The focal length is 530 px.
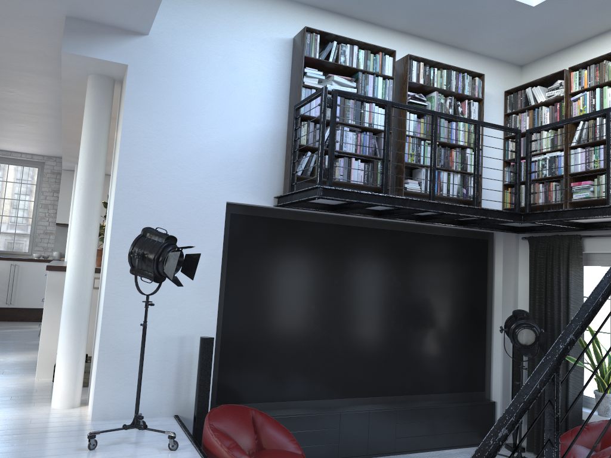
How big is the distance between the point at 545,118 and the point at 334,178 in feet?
9.72

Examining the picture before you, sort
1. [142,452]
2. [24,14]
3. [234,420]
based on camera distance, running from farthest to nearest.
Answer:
[24,14] → [234,420] → [142,452]

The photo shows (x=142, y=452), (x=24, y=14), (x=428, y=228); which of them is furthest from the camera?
(x=428, y=228)

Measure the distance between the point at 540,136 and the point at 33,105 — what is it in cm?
650

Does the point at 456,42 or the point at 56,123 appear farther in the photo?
the point at 56,123

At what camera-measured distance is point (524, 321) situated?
205 inches

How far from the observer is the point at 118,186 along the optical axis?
14.8ft

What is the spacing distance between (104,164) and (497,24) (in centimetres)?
423

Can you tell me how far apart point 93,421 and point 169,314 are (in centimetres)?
102

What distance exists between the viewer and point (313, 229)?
5.36 metres

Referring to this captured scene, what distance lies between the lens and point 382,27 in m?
5.77

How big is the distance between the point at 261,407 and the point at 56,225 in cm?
761

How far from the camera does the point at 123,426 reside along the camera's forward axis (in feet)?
12.5

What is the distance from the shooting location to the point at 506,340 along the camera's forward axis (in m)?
6.16

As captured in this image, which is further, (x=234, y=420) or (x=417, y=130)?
(x=417, y=130)

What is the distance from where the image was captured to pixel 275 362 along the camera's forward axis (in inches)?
200

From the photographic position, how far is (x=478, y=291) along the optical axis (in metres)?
6.19

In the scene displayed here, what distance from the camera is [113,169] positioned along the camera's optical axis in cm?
498

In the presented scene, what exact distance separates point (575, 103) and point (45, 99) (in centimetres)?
635

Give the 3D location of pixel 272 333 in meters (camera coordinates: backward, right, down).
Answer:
(-5.09, -0.31, 1.21)

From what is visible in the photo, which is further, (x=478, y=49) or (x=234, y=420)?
(x=478, y=49)

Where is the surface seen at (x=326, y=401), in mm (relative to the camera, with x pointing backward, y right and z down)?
(-5264, 205, 1925)

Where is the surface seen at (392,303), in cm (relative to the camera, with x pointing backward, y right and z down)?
(-568, 93, 103)
